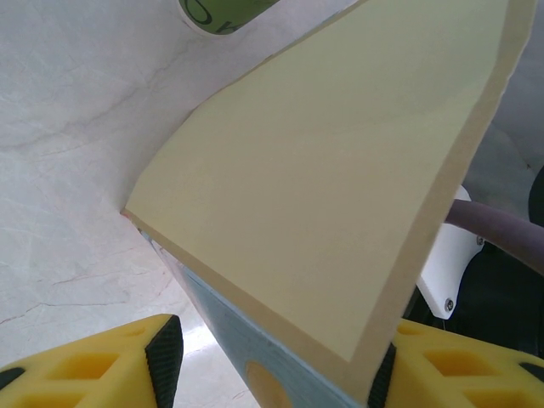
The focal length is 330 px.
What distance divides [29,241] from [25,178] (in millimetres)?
46

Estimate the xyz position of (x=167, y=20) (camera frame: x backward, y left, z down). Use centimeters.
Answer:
(-28.5, 8.6, -15.8)

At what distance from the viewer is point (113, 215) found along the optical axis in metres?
0.270

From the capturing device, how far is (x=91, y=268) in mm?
264

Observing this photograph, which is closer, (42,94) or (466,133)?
(466,133)

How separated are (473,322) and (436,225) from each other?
116mm

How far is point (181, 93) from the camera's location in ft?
0.961

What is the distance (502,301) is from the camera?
0.466 feet

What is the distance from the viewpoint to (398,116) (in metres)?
0.089

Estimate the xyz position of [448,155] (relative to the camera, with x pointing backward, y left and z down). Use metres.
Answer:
(-0.072, -0.039, -0.011)

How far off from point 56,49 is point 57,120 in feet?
0.172

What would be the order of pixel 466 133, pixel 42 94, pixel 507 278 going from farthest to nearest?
pixel 42 94, pixel 507 278, pixel 466 133

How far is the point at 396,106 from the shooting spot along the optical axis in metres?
0.091

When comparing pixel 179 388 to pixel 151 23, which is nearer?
pixel 151 23

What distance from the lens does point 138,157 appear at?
0.912 feet

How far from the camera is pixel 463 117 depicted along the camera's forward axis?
7.4 cm

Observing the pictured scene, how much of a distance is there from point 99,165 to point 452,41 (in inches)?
9.99
